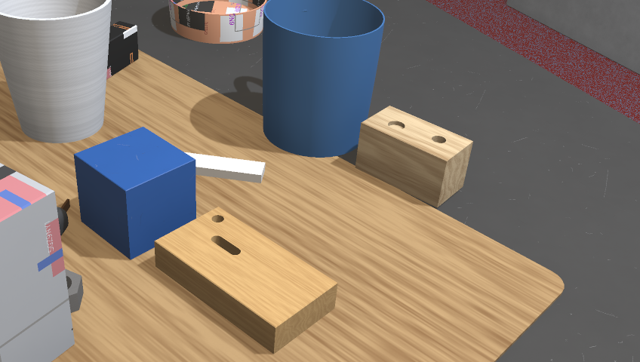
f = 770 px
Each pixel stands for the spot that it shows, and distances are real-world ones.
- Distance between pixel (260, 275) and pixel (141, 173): 9.7 centimetres
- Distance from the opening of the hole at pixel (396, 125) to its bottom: 0.3 centimetres
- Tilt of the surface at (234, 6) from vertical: 88 degrees
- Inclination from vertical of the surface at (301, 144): 3 degrees
